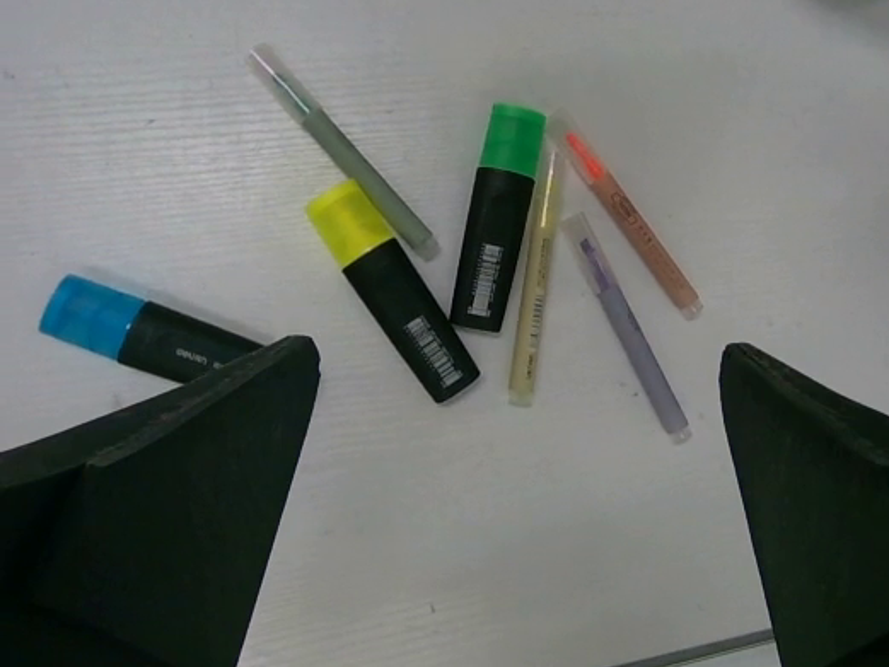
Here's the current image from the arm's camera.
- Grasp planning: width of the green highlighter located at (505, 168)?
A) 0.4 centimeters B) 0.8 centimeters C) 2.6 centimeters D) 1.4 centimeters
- C) 2.6 centimeters
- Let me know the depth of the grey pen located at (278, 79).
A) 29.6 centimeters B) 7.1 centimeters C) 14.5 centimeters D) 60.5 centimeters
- A) 29.6 centimeters
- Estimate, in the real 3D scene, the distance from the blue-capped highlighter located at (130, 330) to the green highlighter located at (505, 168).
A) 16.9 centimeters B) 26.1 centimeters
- A) 16.9 centimeters
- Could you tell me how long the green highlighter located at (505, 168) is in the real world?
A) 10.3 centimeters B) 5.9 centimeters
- A) 10.3 centimeters
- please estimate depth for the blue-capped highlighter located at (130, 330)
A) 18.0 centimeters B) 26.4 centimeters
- B) 26.4 centimeters
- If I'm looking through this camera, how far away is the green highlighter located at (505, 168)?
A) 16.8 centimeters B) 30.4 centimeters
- B) 30.4 centimeters
